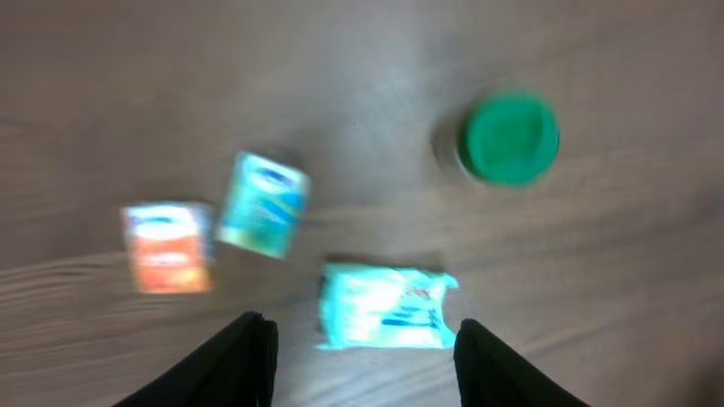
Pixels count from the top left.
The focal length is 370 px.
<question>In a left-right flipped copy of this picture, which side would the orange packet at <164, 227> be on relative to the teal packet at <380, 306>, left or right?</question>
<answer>Right</answer>
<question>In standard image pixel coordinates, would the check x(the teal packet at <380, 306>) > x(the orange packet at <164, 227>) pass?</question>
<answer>Yes</answer>
